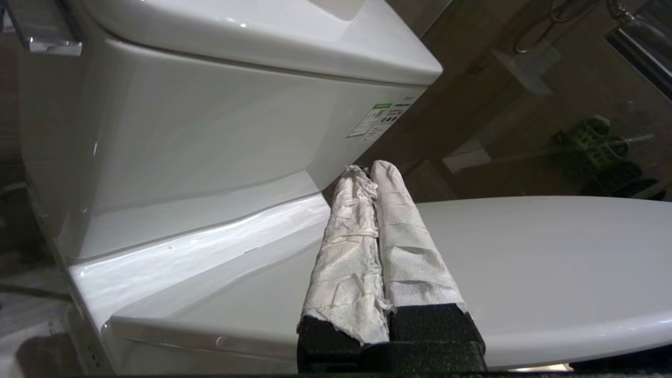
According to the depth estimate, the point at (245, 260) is 43.9 cm from the camera.
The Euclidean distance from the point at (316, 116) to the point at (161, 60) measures 17.0 cm.
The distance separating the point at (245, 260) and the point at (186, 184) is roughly 15.4 cm.
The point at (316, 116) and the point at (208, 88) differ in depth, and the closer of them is the point at (208, 88).
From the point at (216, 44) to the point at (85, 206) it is 17.5 cm.
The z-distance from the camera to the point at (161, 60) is 19.5 cm.
